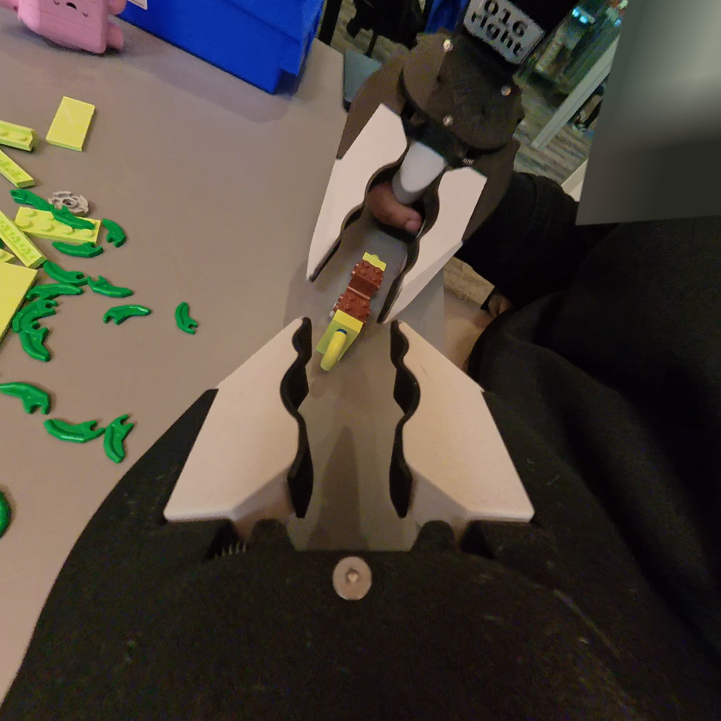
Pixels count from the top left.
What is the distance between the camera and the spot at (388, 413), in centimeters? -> 19.5 centimeters
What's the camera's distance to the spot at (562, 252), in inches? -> 12.3 inches
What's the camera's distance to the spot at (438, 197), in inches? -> 7.1 inches
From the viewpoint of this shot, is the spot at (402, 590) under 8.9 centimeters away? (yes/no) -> Yes
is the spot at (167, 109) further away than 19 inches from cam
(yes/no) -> No
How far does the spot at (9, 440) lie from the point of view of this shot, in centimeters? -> 11.9 centimeters
